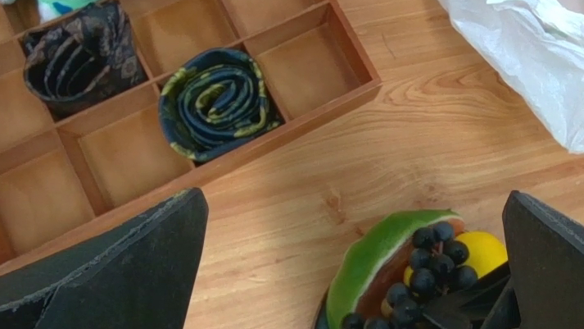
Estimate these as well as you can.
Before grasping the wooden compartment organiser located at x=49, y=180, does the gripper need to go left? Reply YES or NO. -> YES
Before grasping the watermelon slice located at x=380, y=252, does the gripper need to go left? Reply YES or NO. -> NO
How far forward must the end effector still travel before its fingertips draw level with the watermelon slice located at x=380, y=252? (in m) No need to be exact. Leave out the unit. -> 0.11
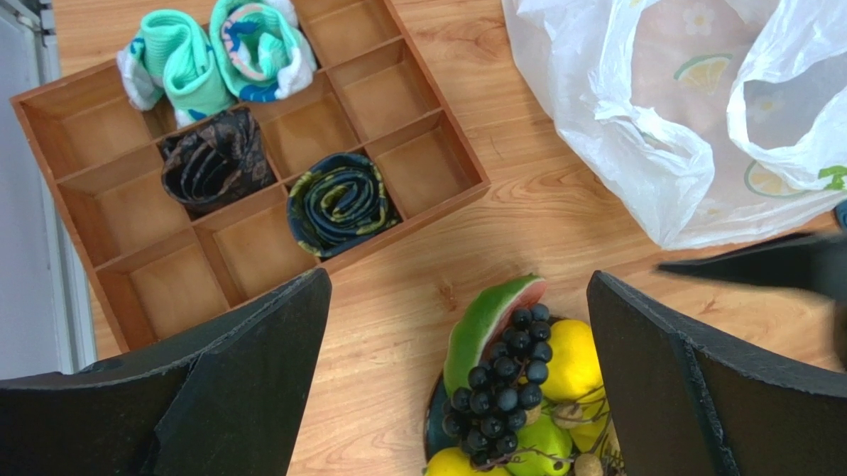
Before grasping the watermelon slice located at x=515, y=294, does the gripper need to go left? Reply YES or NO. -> NO
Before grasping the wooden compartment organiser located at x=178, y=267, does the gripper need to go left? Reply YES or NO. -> YES
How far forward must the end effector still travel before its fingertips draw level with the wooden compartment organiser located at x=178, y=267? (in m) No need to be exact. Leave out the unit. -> 0.16
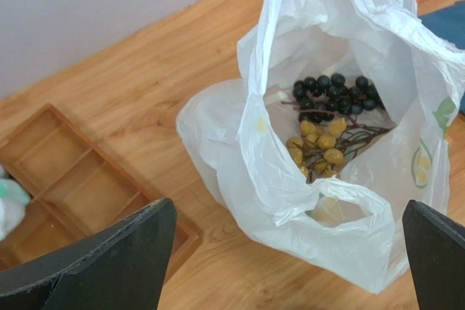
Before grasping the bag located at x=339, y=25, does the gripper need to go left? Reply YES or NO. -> NO
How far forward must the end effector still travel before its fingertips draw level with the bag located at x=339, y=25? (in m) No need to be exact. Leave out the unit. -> 0.33
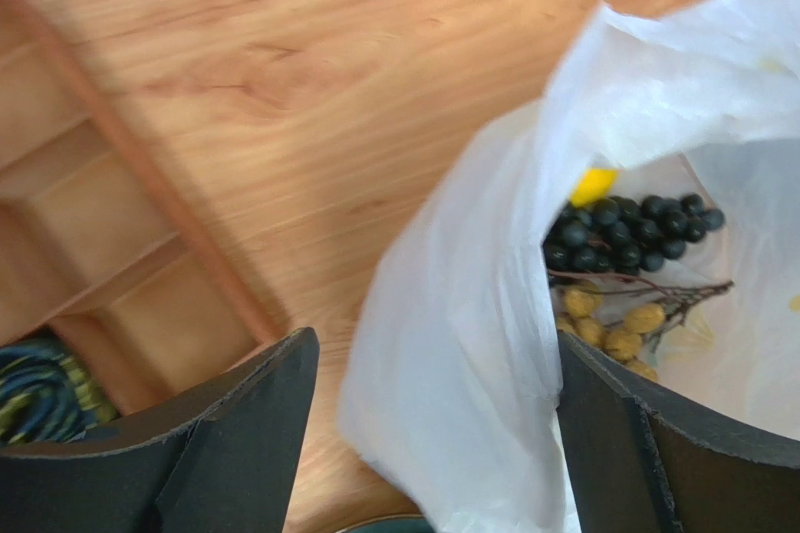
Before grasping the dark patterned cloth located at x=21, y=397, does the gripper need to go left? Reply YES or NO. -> YES
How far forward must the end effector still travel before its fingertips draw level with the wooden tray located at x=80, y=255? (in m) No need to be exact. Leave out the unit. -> 0.13
